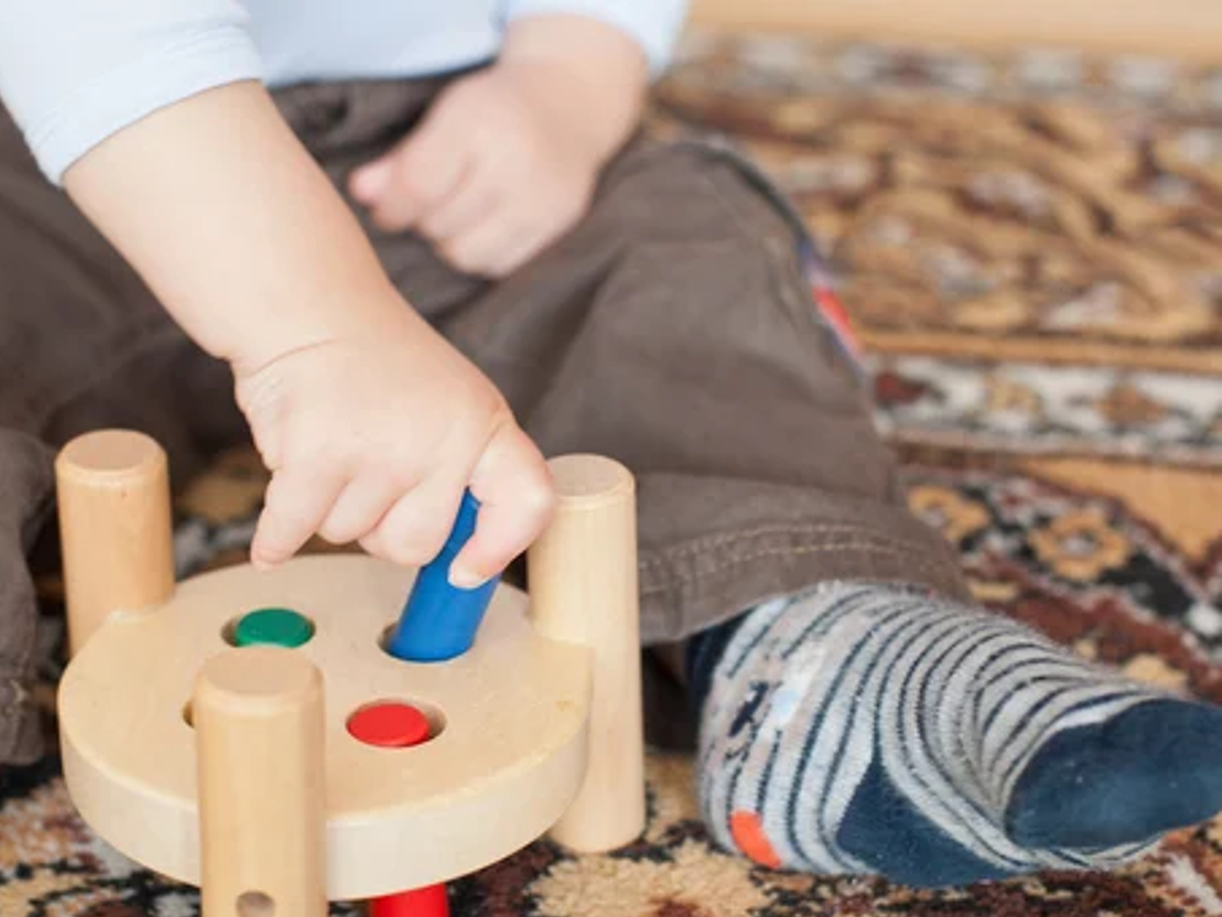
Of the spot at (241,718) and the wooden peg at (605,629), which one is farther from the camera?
the wooden peg at (605,629)
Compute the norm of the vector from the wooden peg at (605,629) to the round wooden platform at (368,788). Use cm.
8.9 cm
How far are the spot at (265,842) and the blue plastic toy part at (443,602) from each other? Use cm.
9.4 cm
